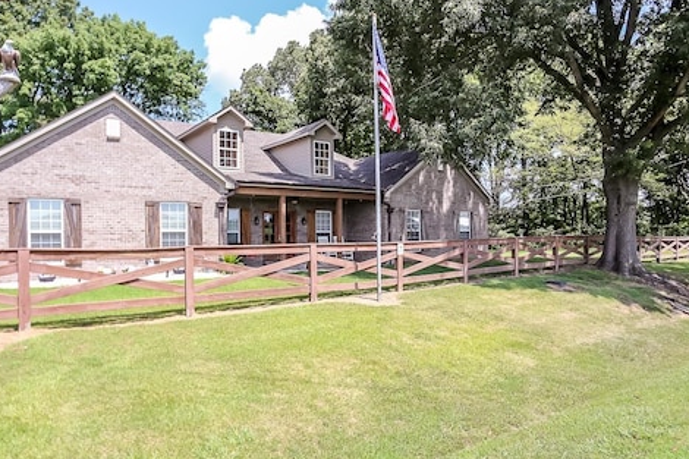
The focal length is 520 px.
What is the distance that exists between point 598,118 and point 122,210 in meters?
15.3

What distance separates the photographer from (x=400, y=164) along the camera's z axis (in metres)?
23.0

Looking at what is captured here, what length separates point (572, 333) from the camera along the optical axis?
33.8 feet

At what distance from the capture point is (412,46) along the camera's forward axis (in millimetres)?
16906

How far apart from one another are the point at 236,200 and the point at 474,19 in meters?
9.75

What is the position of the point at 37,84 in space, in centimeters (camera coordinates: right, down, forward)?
(-1602, -757, 2635)

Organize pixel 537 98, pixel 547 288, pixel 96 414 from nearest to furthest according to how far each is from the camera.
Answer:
pixel 96 414 → pixel 547 288 → pixel 537 98

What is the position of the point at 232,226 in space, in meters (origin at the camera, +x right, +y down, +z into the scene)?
(-4.04, -0.11, 18.44)

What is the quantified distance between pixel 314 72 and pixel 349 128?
440 cm

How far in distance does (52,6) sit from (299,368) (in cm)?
3480

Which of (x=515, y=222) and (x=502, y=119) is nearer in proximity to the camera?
(x=502, y=119)

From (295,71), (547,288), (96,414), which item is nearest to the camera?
(96,414)

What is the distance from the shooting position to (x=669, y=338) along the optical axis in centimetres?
1135

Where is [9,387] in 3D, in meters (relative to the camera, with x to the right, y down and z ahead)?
(-3.45, 1.63, 5.16)

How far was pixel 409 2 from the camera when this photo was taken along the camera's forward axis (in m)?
15.4

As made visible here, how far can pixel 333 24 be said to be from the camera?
55.2 ft

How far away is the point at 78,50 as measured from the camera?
26255 millimetres

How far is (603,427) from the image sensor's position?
484 centimetres

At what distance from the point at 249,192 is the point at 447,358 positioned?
1142 centimetres

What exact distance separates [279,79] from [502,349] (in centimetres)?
3699

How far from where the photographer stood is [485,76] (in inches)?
672

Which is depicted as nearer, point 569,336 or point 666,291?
point 569,336

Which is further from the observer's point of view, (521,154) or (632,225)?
(521,154)
